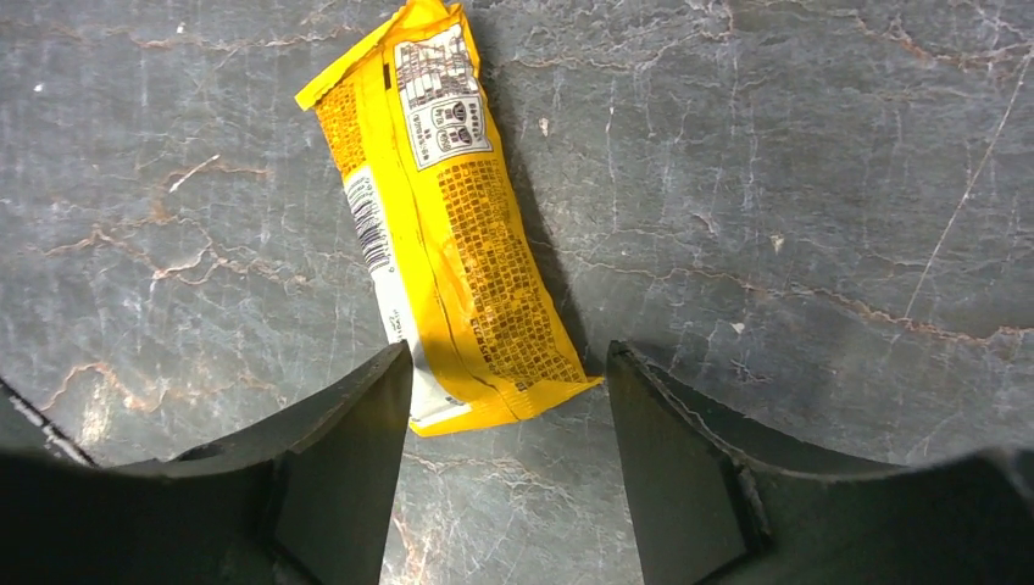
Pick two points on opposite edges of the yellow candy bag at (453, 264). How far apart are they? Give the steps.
True size: about 12.4 cm
Opposite edges: (370, 34), (510, 421)
Size in the image = sqrt((510 - 370)^2 + (421 - 34)^2) = 412 px
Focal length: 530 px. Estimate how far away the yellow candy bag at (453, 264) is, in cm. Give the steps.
Depth = focal length * true size / size in the image = 530 * 12.4 / 412 = 16.0 cm
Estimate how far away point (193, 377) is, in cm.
22.8
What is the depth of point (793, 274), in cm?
13.4
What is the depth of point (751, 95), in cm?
13.5
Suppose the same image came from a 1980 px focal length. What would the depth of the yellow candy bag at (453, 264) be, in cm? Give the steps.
Depth = focal length * true size / size in the image = 1980 * 12.4 / 412 = 59.6 cm
